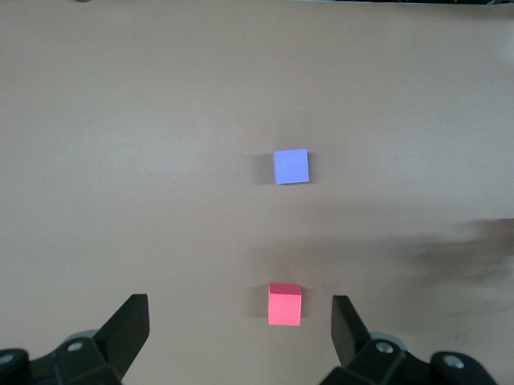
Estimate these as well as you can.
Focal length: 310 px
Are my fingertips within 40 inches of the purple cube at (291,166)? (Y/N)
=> Y
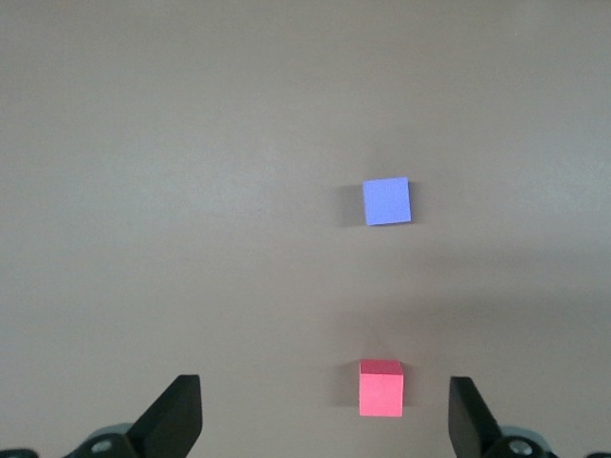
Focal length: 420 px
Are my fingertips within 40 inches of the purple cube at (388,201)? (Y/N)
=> Y
